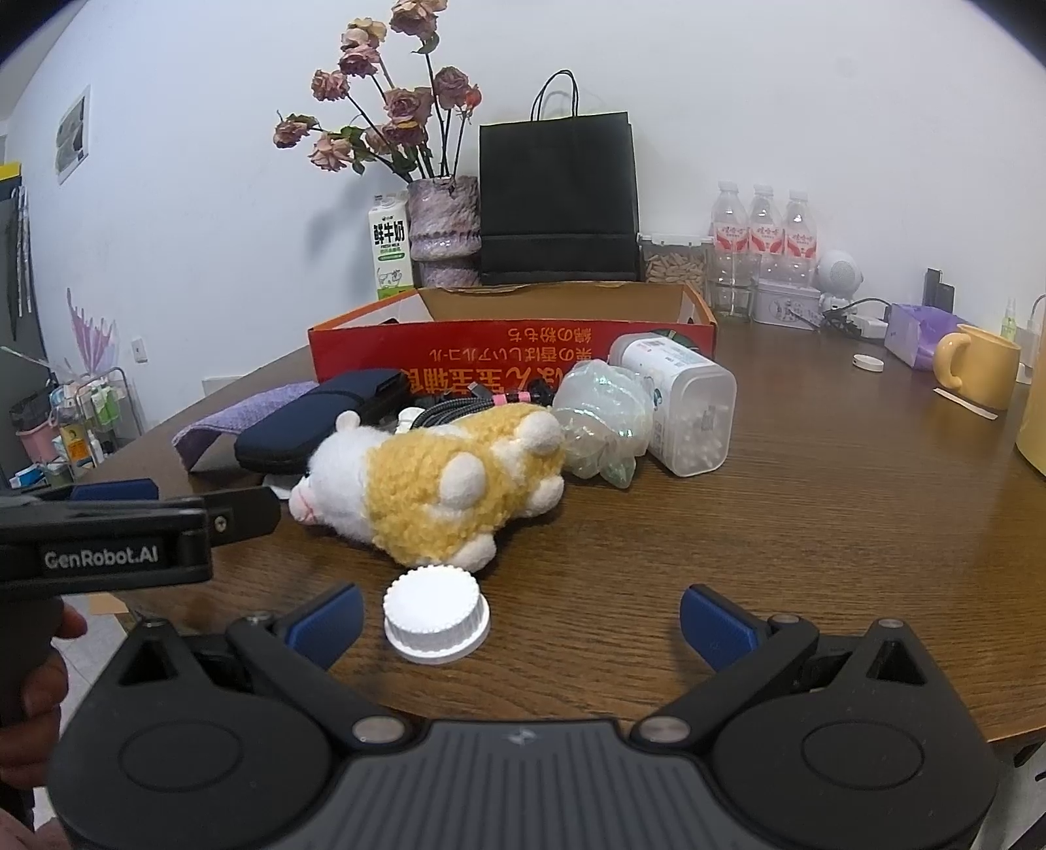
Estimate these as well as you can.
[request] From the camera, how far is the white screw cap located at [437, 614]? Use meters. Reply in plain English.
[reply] Measured from the camera, the white screw cap located at [437, 614] is 0.166 meters away.
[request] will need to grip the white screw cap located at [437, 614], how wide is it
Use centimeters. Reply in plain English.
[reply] A grasp on the white screw cap located at [437, 614] requires a jaw opening of about 3.9 centimeters.
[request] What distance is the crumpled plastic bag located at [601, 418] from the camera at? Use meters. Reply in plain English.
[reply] The crumpled plastic bag located at [601, 418] has a depth from the camera of 0.242 meters.
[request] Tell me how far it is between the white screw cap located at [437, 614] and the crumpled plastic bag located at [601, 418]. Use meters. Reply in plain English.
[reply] distance from the white screw cap located at [437, 614] to the crumpled plastic bag located at [601, 418] is roughly 0.128 meters
